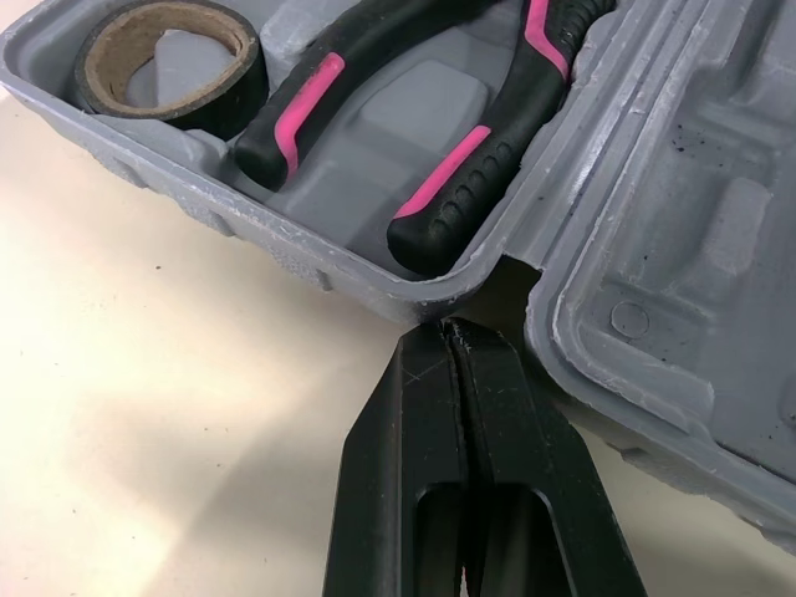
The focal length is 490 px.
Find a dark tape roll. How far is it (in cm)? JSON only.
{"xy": [120, 44], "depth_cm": 11.5}
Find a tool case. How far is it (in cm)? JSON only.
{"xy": [648, 204], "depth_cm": 10.6}
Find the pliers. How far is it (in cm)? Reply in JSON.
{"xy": [438, 223], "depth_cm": 9.0}
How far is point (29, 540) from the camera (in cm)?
8.7
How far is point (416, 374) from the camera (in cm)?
7.1
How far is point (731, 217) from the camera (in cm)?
10.6
